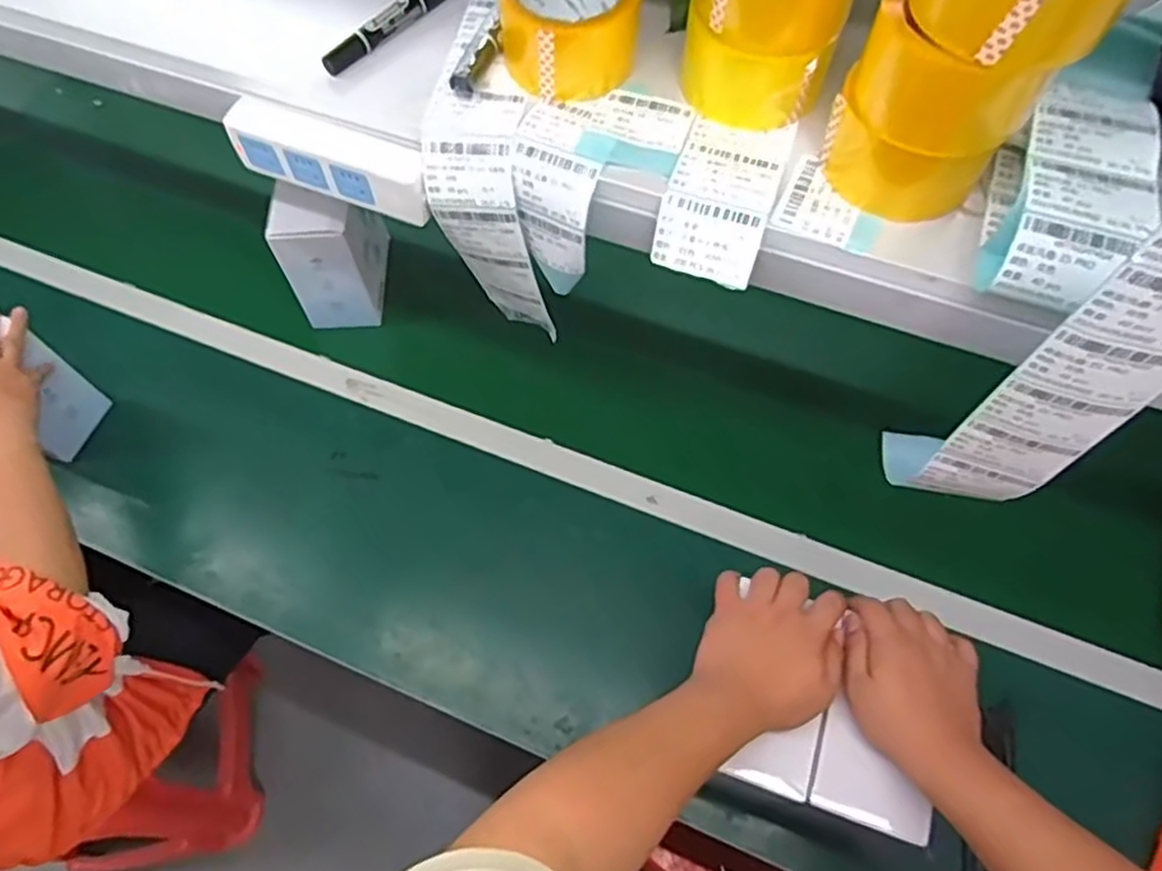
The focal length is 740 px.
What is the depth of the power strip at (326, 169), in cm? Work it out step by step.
Opposite edges: (223, 123), (424, 190)
Physical size: about 16.7 cm
Size in the image = sqrt((424 - 223)^2 + (190 - 123)^2) = 212 px
Distance = focal length * physical size / size in the image = 740 * 16.7 / 212 = 58.3 cm
